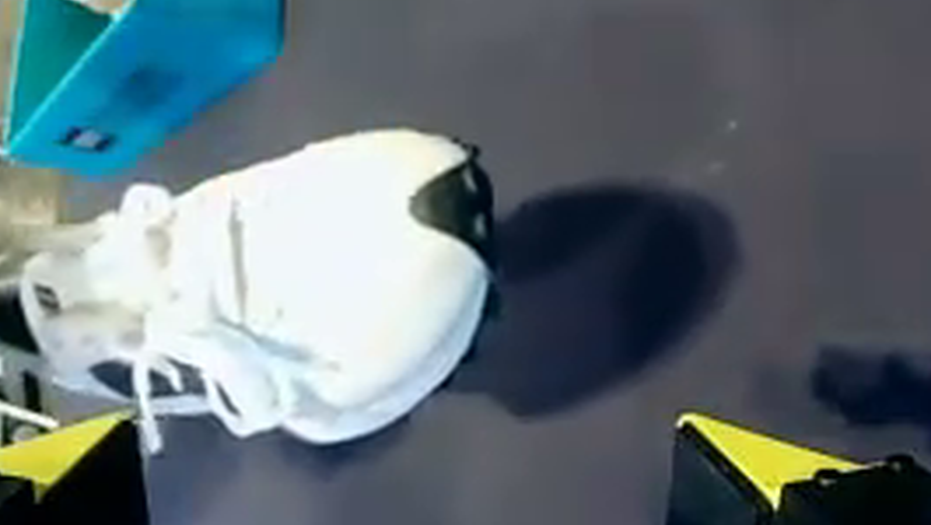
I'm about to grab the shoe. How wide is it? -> about 95 mm
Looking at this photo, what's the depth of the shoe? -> about 227 mm
